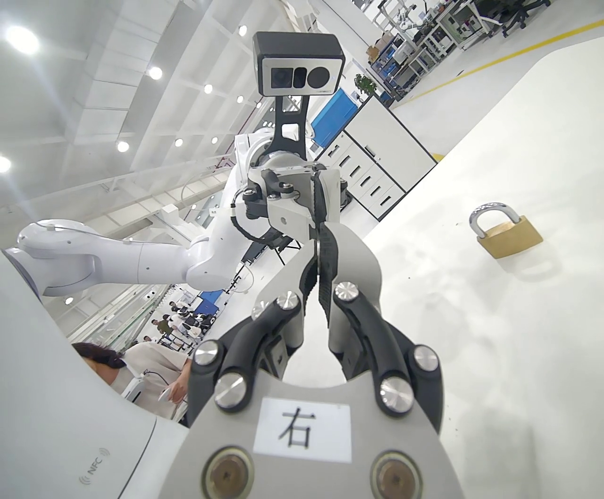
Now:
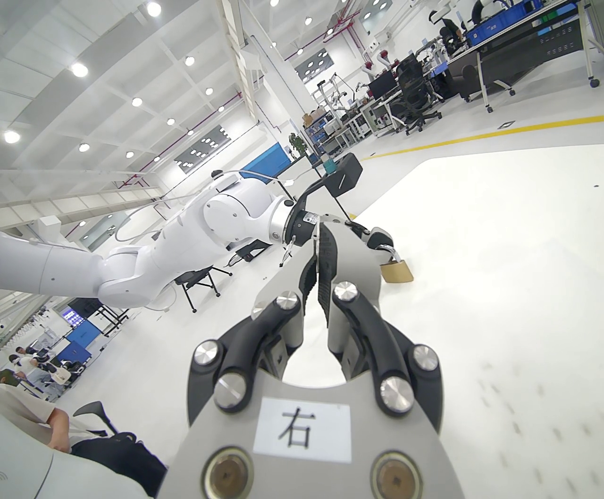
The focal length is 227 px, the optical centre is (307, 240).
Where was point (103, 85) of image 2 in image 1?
[177, 81]
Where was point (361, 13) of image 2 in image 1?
out of view
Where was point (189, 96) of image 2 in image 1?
[250, 67]
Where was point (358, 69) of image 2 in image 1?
out of view
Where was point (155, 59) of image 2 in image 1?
[212, 40]
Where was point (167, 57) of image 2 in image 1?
[222, 34]
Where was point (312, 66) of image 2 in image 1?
out of view
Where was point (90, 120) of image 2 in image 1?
[175, 118]
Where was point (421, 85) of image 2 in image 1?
out of view
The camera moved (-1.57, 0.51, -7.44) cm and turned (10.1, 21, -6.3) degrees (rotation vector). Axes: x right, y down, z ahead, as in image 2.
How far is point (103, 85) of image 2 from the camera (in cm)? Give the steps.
Same point in image 1: (177, 81)
Lens distortion: too large to triangulate
Estimated depth ~ 296.6 cm
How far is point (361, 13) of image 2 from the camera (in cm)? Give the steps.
Same point in image 1: out of view, so can't triangulate
Estimated depth ~ 527.7 cm
